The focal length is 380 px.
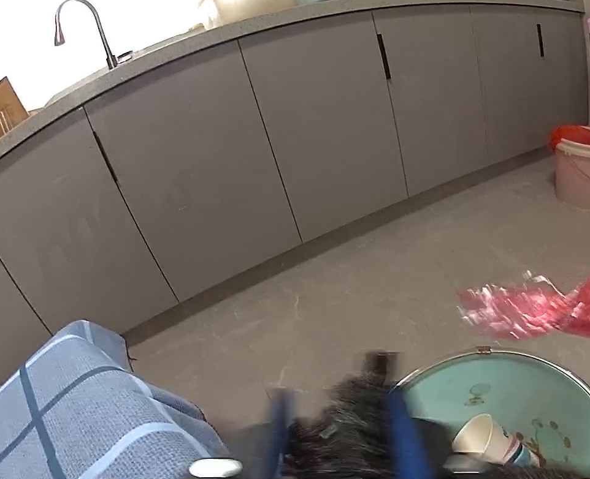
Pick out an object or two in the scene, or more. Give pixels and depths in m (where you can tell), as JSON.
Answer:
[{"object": "green basin", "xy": [550, 384], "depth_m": 0.251}, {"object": "black mesh scrap", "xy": [341, 451]}, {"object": "film", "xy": [538, 310]}, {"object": "paper cup", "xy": [489, 442], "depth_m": 0.285}, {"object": "blue checked cloth", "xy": [53, 427], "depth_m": 0.230}, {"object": "pink bucket", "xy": [584, 176], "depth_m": 0.989}]

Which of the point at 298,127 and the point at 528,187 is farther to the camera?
the point at 528,187

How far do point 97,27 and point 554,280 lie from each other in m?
1.66

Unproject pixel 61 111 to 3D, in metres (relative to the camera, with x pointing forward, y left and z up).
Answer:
(0.785, 0.586, 0.344)

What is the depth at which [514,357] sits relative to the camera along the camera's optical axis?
0.27 meters

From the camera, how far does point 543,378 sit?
0.836 ft

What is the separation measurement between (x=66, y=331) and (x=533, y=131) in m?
1.70

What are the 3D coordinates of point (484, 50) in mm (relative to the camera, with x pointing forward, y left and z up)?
(1122, -643, 713)

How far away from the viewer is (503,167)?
53.88 inches

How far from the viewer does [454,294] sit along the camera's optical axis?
91.3cm

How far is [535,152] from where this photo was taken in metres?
1.41

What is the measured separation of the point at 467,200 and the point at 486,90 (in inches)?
16.90

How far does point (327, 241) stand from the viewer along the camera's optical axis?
1226 mm

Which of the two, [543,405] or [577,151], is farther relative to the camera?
[577,151]

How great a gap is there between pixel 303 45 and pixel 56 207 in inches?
30.79

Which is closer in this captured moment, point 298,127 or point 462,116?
point 298,127

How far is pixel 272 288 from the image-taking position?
116.7 centimetres

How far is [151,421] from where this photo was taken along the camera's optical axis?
0.22 metres
